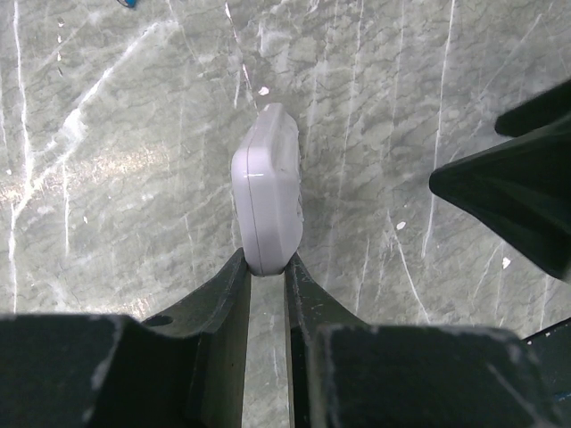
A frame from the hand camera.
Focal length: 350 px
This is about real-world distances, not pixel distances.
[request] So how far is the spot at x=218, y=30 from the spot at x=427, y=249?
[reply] Estimated: 22.2 cm.
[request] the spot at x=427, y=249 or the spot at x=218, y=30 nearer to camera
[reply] That's the spot at x=218, y=30.
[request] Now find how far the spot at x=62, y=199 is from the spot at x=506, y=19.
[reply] Roughly 35.7 cm in a straight line.
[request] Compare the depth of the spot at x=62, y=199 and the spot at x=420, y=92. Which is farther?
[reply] That would be the spot at x=420, y=92.
